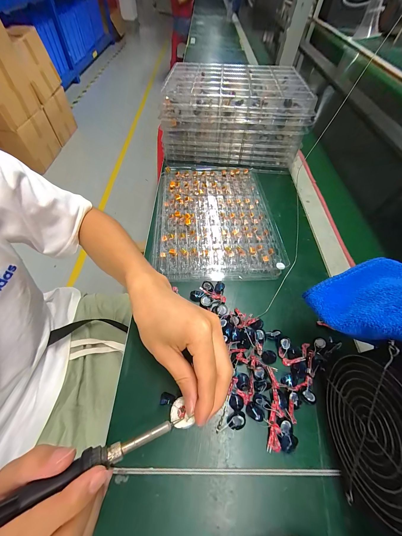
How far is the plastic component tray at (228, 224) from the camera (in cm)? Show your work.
Endpoints: (151, 261), (289, 261)
Physical size: about 25.1 cm
Apparent size = 289 - 151 = 138 px
Focal length: about 200 px
Depth = focal length * physical size / apparent size = 200 * 25.1 / 138 = 36.4 cm
